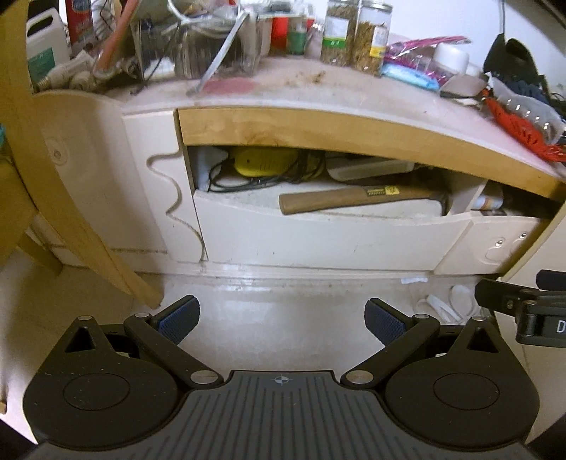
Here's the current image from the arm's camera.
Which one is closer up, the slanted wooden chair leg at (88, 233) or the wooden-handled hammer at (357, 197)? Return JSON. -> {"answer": "slanted wooden chair leg"}
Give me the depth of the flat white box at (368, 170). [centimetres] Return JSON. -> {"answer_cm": 41.3}
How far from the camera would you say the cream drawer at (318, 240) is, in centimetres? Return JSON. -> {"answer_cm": 41.4}
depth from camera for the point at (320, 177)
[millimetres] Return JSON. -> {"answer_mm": 445}
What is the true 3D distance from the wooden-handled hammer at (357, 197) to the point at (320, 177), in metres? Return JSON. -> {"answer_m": 0.086}
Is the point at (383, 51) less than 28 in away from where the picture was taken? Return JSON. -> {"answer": true}
